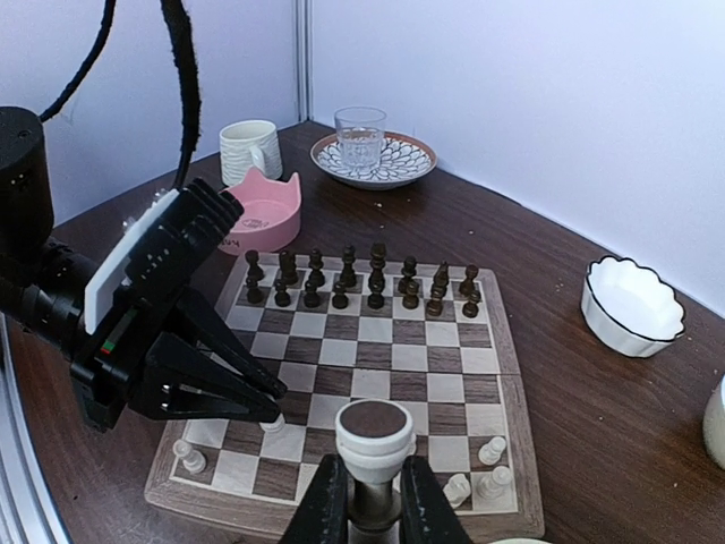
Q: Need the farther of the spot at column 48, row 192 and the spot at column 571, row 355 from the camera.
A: the spot at column 571, row 355
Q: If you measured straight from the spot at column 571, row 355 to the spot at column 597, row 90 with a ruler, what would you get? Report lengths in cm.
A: about 37.4 cm
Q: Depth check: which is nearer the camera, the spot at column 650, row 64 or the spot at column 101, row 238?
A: the spot at column 650, row 64
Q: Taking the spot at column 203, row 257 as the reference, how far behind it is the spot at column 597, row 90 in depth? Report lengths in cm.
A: about 31.2 cm
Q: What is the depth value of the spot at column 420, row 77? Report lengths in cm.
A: about 63.0 cm
